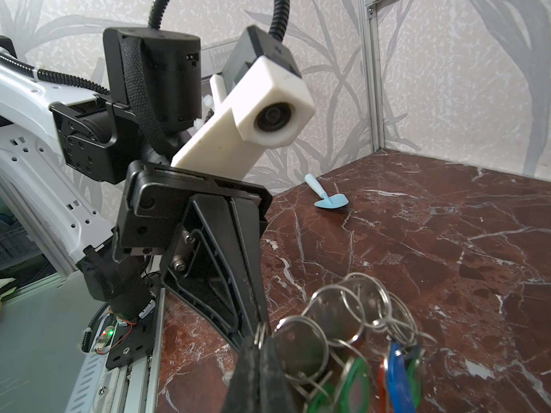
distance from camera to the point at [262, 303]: 12.1 cm
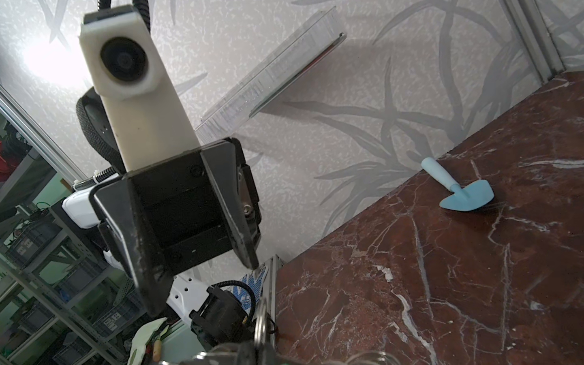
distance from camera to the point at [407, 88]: 69.6 cm
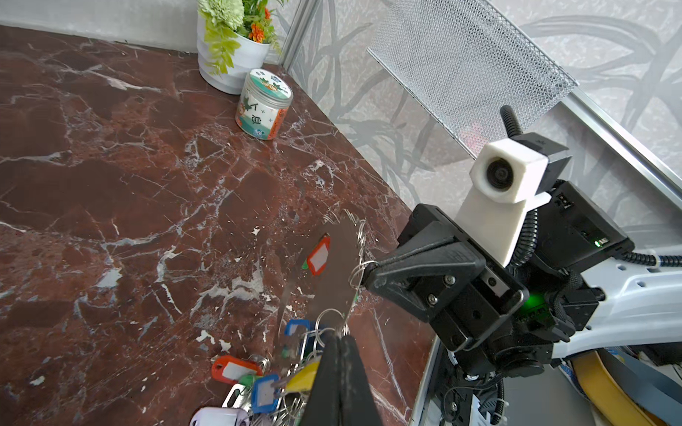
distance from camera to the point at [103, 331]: 21.4 cm
